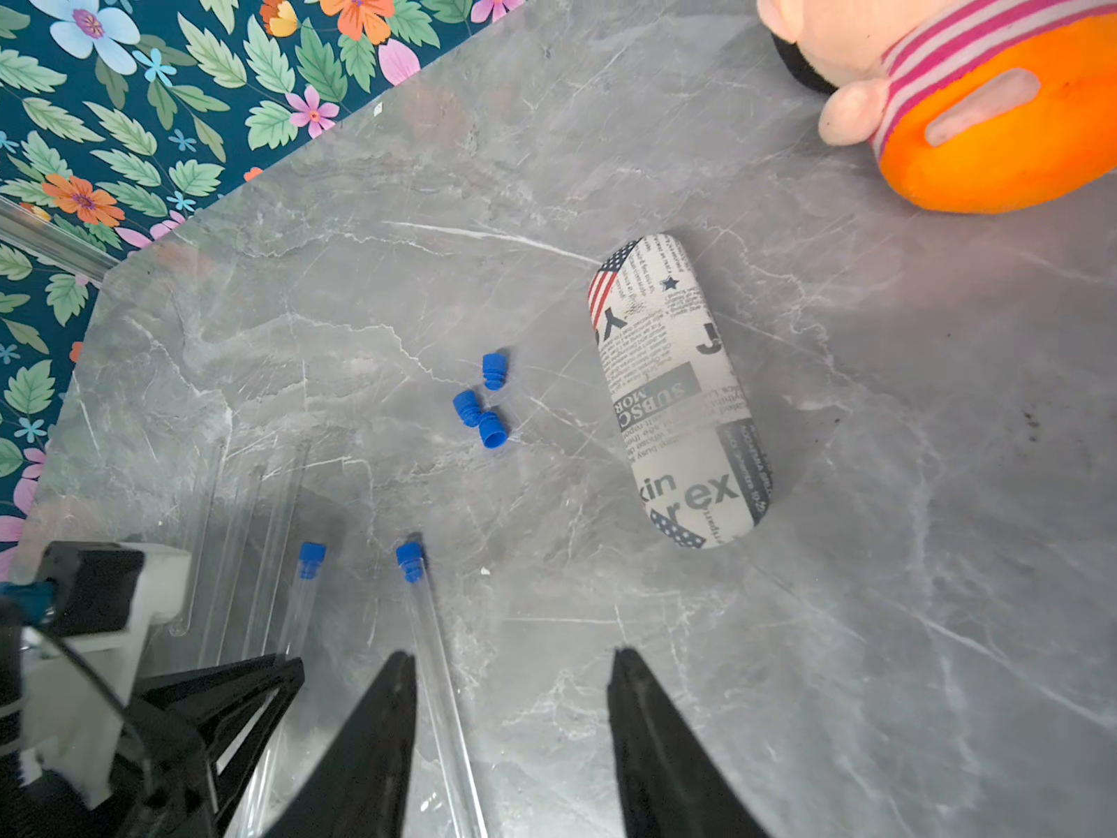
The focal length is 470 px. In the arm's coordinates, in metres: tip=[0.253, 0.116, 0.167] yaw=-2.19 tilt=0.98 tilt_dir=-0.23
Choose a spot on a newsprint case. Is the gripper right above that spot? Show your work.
Newsprint case: at (681, 392)
Spot straight below the gripper: (661, 650)
Gap right in the picture ≈ 0.029 m
Gap up in the picture ≈ 0.102 m
Picture right, in the arm's axes = (cos(yaw), sin(yaw)) = (cos(-2.19), sin(-2.19)) = (-0.580, -0.814)
Picture up, in the arm's axes = (-sin(yaw), cos(yaw)) = (0.814, -0.580)
Move = gap right × picture right + gap up × picture up = 0.029 × (-0.580, -0.814) + 0.102 × (0.814, -0.580) = (0.066, -0.083) m
Goal = tip + move = (0.253, 0.116) + (0.066, -0.083) = (0.319, 0.033) m
Distance to move = √(0.066² + (-0.083)²) = 0.106 m
Lined up (within 0.02 m)? 0.106 ≥ 0.02, so no
